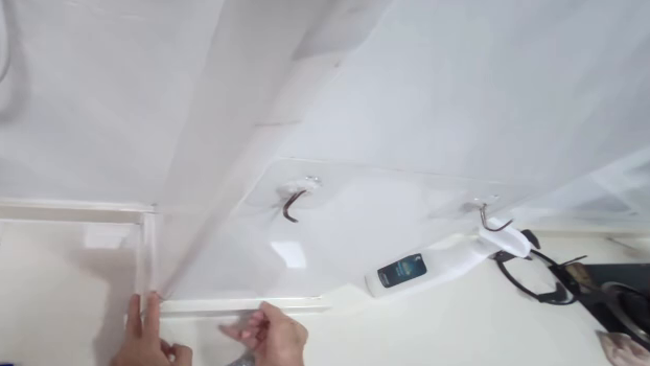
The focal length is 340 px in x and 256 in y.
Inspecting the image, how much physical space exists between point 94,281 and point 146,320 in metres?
0.123

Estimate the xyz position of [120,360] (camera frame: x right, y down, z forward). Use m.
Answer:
(-0.226, 0.269, 0.328)

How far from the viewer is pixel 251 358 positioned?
0.435 m

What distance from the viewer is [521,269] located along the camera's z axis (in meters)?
0.958

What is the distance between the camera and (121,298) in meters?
0.406

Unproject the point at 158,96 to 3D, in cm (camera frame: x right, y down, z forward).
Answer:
(-17.3, -12.2, 33.7)

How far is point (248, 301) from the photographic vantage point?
45.8 centimetres

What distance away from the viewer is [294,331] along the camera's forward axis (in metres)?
0.419

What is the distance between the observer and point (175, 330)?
42.3cm

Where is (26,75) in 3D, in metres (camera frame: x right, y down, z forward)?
(-0.266, -0.132, 0.256)

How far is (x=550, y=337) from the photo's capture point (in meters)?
0.798

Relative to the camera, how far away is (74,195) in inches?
16.37

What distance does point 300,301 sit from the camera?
0.510 meters
